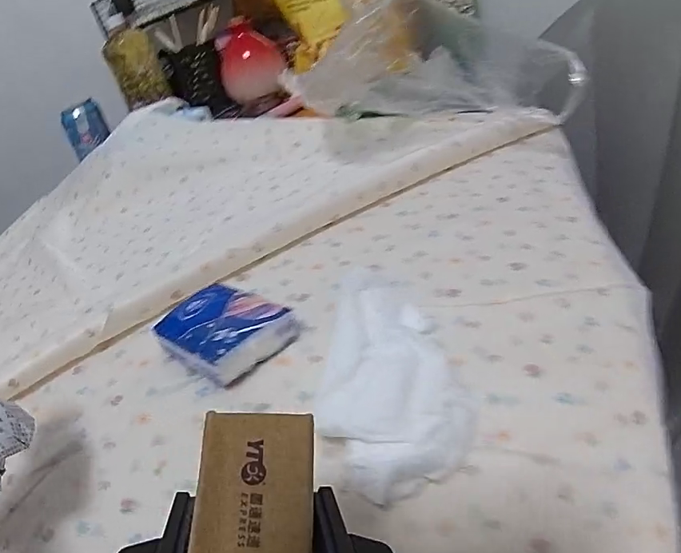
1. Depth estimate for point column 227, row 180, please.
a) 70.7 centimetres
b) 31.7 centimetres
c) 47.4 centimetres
c
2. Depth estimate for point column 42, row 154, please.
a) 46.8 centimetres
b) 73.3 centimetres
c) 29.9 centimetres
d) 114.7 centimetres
d
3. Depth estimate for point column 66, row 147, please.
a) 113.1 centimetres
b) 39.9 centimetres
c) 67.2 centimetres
a
